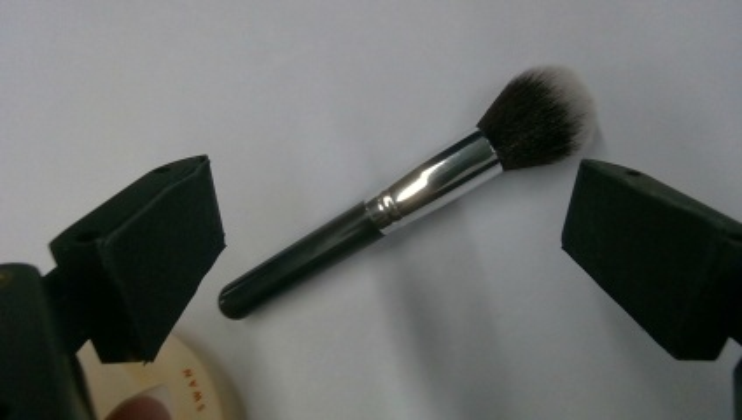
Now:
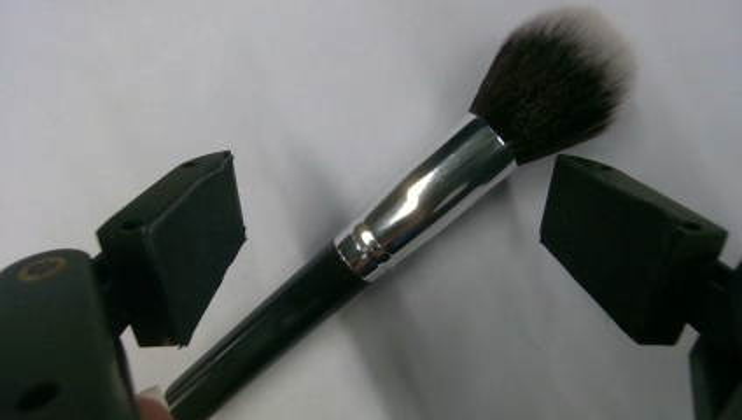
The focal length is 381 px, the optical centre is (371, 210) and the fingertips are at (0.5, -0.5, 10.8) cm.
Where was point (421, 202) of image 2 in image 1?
[431, 181]
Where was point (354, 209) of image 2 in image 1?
[381, 181]
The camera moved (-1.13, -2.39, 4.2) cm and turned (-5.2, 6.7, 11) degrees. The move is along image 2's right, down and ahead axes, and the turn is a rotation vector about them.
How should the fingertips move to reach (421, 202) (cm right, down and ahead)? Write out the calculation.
Match in image 1: (431, 181)
Lens distortion: small
Corrected for the turn = (431, 181) rotated by (5.2, -6.7, -11) degrees = (377, 140)
Disparity in y = 140 - 202 = -62 px
Pixels from centre = 140 - 210 = -70 px
Depth = (focal length · move down - pixels from centre · move ahead) / disparity = (381 · (-2.39) - (-70) · 4.2) / (-62) = (-910.59 - (-294)) / (-62) = -616.59 / (-62) = 9.9 cm
Right of the camera = (x - centre x) · depth / focal length = (421 - 371) · 9.9 / 381 = 1.3 cm
Down from the camera = (y - centre y) · depth / focal length = (202 - 210) · 9.9 / 381 = -0.2 cm
From the fingertips = (right, down, depth) - fingertips = (1.3, -0.2, 9.9) - (0.5, -0.5, 10.8) = (0.8, 0.3, -0.9) cm
Is that point where the fingertips would close? yes
